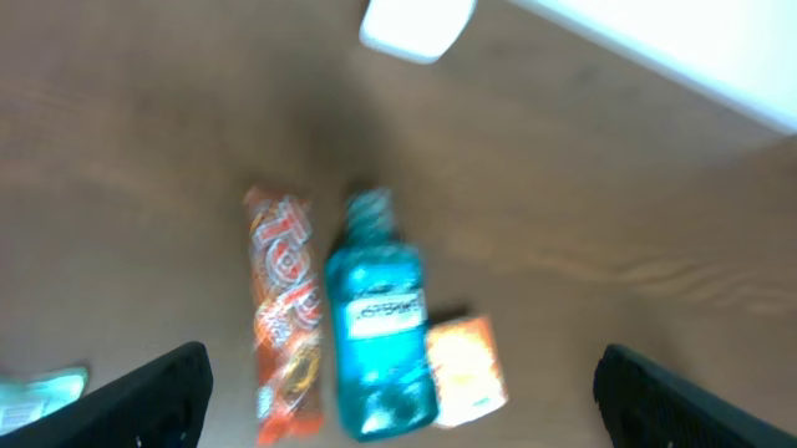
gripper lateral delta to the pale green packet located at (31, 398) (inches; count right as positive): -8.2
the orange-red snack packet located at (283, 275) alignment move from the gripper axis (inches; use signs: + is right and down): [-3.2, 3.3]
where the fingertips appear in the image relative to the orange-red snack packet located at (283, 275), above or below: below
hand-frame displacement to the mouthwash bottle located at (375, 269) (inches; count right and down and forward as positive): [-0.7, 3.5, 7.2]
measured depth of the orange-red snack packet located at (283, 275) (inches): 11.0
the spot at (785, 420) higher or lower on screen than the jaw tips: lower
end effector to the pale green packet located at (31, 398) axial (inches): 3.5
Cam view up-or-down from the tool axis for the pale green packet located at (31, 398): down
